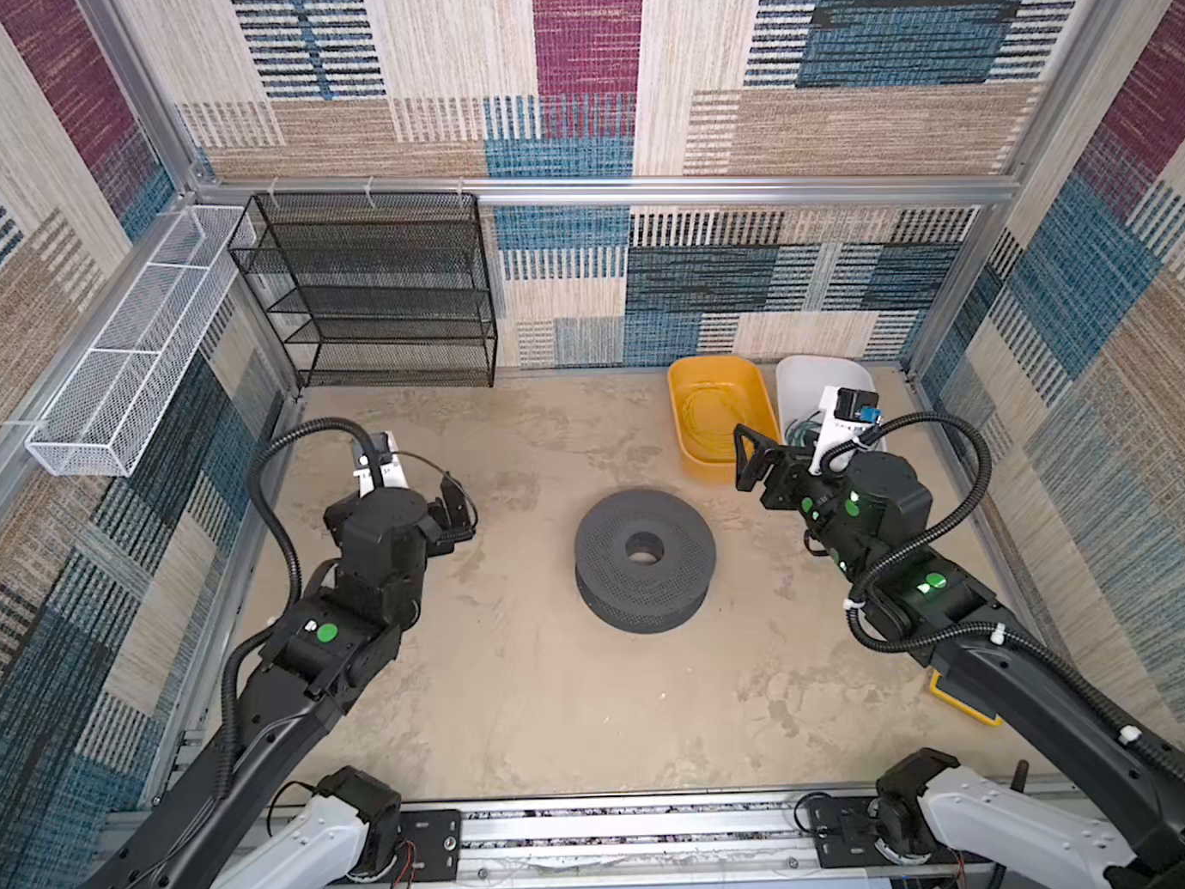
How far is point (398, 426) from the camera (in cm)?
116.7
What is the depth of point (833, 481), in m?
0.650
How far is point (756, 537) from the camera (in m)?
1.006
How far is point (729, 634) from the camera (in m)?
0.923
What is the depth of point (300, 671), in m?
0.486
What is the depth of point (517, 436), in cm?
114.4
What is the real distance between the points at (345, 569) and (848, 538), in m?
0.447
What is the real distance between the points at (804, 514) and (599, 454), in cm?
49.3
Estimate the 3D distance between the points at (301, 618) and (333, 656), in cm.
4.6
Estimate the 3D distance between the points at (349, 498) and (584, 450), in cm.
50.7
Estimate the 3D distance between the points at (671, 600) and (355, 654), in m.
0.477
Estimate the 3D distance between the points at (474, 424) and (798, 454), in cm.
65.4
